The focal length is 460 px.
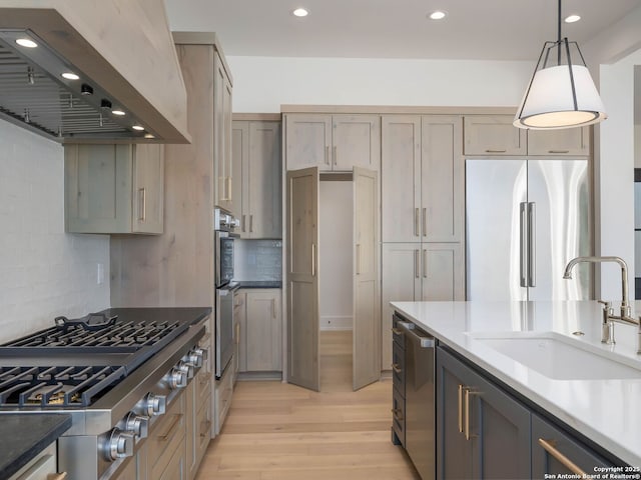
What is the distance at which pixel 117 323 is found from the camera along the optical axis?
2211mm

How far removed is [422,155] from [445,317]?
2.37 metres

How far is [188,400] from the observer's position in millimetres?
2131

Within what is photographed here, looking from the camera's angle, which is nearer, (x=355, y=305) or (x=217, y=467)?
(x=217, y=467)

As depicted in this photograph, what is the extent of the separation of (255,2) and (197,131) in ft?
5.12

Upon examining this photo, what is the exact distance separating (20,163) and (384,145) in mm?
3049

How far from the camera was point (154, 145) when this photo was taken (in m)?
2.59

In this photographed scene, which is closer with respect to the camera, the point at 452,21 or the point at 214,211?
the point at 214,211

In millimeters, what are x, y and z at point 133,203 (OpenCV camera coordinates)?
(-939, -184, 2307)

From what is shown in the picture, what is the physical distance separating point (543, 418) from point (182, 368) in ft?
4.39

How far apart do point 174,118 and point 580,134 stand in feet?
12.8

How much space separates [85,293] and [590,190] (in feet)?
14.2

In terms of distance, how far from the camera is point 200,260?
2771 millimetres

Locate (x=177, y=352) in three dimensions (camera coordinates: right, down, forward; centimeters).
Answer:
(-56, 44, 181)

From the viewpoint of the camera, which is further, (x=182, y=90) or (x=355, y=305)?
(x=355, y=305)

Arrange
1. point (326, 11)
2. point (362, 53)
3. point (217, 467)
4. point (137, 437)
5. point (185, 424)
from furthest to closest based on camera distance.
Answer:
point (362, 53), point (326, 11), point (217, 467), point (185, 424), point (137, 437)

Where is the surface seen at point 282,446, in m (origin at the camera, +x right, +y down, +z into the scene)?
(-0.23, 1.29, 2.86)

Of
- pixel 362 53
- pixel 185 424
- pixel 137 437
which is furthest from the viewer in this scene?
pixel 362 53

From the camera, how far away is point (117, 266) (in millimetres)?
2777

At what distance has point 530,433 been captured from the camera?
3.85 ft

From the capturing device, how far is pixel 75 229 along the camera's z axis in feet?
7.46

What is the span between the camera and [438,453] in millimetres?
1961

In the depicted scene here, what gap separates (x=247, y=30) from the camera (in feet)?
13.8
